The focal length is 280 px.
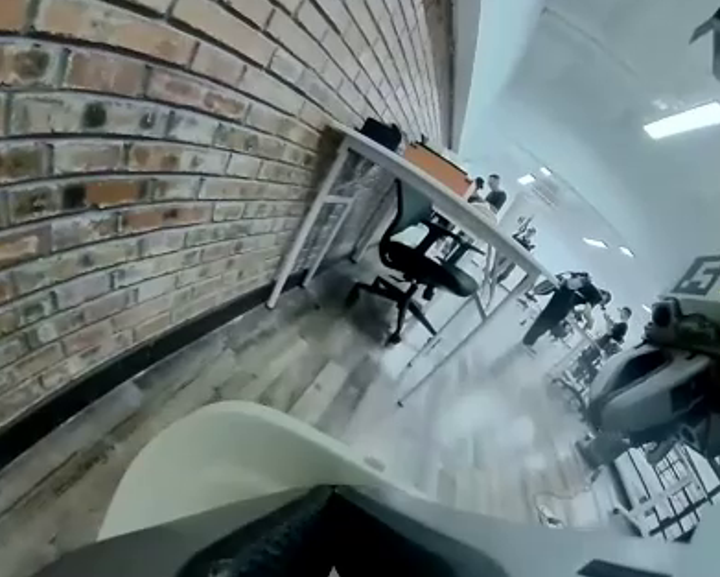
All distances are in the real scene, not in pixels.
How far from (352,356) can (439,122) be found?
190.9cm

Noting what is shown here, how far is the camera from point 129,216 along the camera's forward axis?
0.400 m

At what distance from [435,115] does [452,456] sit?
2049mm

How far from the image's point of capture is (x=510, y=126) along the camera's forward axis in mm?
3511

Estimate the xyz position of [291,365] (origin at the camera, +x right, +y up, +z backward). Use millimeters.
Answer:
(-244, -275, -954)

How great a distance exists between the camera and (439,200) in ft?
2.860

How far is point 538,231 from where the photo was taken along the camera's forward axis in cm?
444.9

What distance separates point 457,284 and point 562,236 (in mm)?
4073

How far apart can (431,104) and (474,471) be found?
1.977 metres

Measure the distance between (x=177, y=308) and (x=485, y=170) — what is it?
4.823m

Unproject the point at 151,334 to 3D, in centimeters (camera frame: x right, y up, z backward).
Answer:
(-54.1, -9.9, -60.6)

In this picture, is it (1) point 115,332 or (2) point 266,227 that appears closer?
(1) point 115,332

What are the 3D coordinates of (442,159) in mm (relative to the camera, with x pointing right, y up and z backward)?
(265, 417, -885)

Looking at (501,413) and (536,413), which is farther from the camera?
(536,413)

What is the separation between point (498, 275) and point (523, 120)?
3.615 metres

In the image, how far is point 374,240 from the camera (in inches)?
100.81

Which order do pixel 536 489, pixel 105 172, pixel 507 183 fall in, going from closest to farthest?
pixel 105 172 → pixel 536 489 → pixel 507 183

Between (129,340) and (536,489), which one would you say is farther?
(536,489)

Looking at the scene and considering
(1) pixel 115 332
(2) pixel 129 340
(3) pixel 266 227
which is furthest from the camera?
(3) pixel 266 227

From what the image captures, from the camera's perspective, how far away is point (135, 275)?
47.4cm

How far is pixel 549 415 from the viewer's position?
2183 millimetres

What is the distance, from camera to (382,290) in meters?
1.743

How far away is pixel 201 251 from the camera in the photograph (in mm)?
645
